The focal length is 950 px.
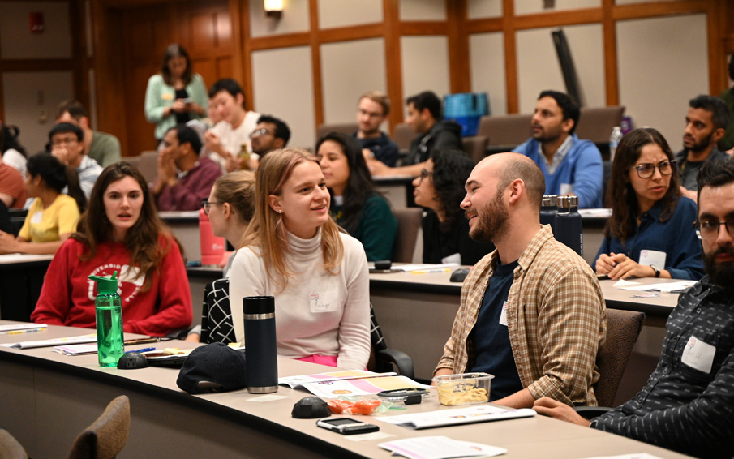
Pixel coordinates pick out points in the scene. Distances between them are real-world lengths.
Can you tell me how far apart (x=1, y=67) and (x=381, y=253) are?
8077 mm

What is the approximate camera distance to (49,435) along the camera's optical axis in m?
2.91

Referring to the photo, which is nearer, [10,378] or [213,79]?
[10,378]

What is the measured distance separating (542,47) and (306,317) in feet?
21.0

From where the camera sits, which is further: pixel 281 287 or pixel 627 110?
pixel 627 110

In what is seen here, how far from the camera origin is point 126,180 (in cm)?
375

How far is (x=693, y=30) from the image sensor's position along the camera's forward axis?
8.05 metres

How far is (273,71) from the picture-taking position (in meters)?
9.85

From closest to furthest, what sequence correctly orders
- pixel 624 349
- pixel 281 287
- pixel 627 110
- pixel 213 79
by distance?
pixel 624 349 < pixel 281 287 < pixel 627 110 < pixel 213 79

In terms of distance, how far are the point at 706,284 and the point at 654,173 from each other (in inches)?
57.2

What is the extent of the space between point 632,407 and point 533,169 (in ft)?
2.42

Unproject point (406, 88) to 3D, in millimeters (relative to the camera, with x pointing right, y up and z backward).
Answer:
(382, 1354, -9124)

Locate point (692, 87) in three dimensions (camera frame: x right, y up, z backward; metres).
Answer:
(2.79, 1.21, -8.09)

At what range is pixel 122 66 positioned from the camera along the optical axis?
11.4 meters

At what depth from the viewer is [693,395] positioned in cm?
208

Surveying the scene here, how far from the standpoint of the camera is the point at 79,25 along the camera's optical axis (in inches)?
450

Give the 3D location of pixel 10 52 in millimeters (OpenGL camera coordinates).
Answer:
(-4179, 2075, -11179)

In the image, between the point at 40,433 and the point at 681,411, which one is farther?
the point at 40,433

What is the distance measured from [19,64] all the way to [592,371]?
405 inches

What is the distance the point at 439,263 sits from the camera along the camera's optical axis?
4.69m

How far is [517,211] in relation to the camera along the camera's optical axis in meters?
2.57

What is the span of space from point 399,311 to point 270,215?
3.70ft

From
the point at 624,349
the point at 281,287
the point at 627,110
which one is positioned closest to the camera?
the point at 624,349
